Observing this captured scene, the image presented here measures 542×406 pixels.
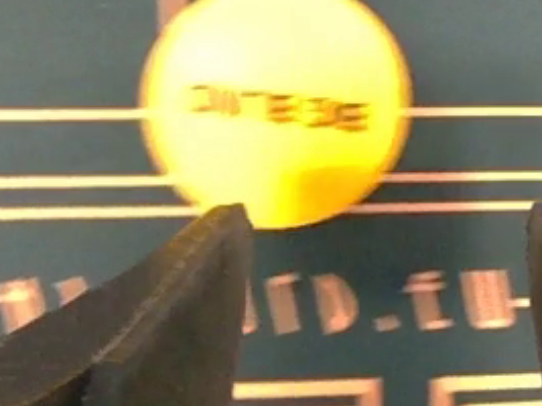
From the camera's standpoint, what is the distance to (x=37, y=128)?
0.174m

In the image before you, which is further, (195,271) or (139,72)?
(139,72)

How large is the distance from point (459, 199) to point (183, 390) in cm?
8.2

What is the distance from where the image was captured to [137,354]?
9.3 centimetres

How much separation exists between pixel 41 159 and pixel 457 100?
0.266ft

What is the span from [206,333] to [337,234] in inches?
2.33

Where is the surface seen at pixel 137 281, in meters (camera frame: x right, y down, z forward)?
(-0.016, 0.009, 0.113)

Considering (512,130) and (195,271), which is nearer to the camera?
(195,271)

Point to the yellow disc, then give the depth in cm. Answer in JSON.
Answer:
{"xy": [277, 102], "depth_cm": 16.0}

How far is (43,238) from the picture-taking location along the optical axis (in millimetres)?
179

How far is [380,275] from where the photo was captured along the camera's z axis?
178 millimetres

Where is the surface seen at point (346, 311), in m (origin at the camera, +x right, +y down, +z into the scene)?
(0.016, 0.022, 0.180)

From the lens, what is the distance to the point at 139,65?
17.1 cm

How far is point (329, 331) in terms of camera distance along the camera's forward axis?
18.1 centimetres

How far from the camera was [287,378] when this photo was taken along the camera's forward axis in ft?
0.603

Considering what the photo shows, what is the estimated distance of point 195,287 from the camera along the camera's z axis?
0.116 metres
